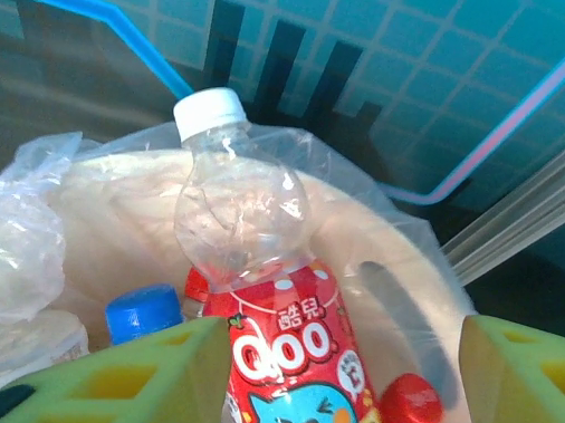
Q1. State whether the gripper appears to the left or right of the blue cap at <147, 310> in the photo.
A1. right

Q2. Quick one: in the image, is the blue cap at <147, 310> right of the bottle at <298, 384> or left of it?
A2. left

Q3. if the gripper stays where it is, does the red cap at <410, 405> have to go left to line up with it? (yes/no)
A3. yes

